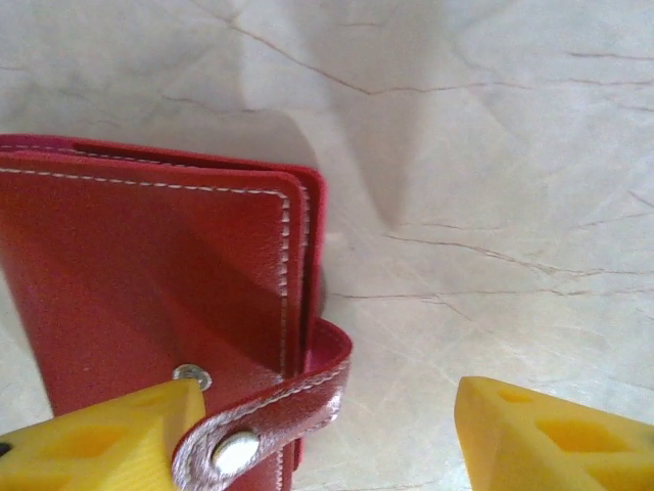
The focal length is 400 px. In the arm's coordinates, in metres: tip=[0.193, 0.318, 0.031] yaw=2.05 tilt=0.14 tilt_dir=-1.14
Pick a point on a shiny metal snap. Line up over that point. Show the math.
Shiny metal snap: pixel (187, 370)
Going straight down, the gripper lands at: (328, 398)
Error right in the picture ≈ -0.035 m
Error up in the picture ≈ 0.002 m
Picture right, in the arm's axes = (cos(yaw), sin(yaw)) = (cos(2.05), sin(2.05)) = (-0.461, 0.887)
Picture up, in the arm's axes = (-sin(yaw), cos(yaw)) = (-0.887, -0.461)
Move = error right × picture right + error up × picture up = -0.035 × (-0.461, 0.887) + 0.002 × (-0.887, -0.461) = (0.014, -0.032) m
Goal = tip + move = (0.193, 0.318) + (0.014, -0.032) = (0.207, 0.286) m
Distance to move = √(0.014² + (-0.032)²) = 0.035 m
Lined up already (within 0.02 m)? 0.035 ≥ 0.02, so no
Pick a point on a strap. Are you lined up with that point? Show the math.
Strap: pixel (243, 434)
Going straight down, the gripper lands at: (328, 398)
Error right in the picture ≈ -0.013 m
Error up in the picture ≈ 0.008 m, after correcting for the viewing angle (in raw pixels, the point is below the landing spot)
Picture right, in the arm's axes = (cos(yaw), sin(yaw)) = (cos(2.05), sin(2.05)) = (-0.461, 0.887)
Picture up, in the arm's axes = (-sin(yaw), cos(yaw)) = (-0.887, -0.461)
Move = error right × picture right + error up × picture up = -0.013 × (-0.461, 0.887) + 0.008 × (-0.887, -0.461) = (-0.001, -0.015) m
Goal = tip + move = (0.193, 0.318) + (-0.001, -0.015) = (0.192, 0.303) m
Distance to move = √((-0.001)² + (-0.015)²) = 0.015 m
Lined up (within 0.02 m)? 0.015 < 0.02, so yes
